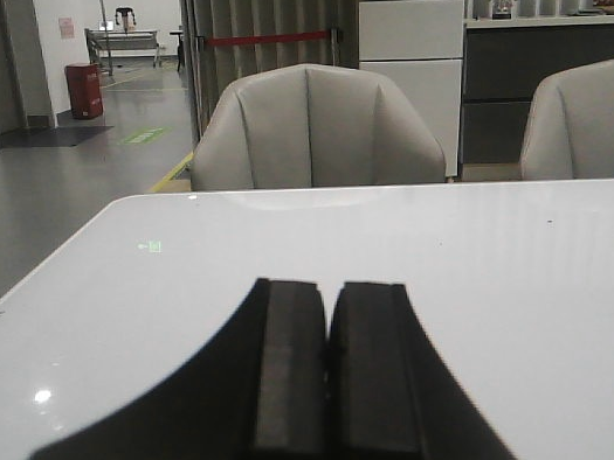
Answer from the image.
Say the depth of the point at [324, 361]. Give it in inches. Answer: About 3.7 inches.
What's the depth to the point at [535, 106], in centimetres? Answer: Maybe 106.3 centimetres.
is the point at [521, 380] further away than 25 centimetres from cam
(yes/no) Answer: yes
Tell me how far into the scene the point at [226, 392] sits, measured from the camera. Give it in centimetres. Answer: The depth is 8.0 centimetres.
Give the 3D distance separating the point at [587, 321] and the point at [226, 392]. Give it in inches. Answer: Roughly 19.8 inches.
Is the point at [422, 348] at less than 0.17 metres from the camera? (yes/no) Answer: yes
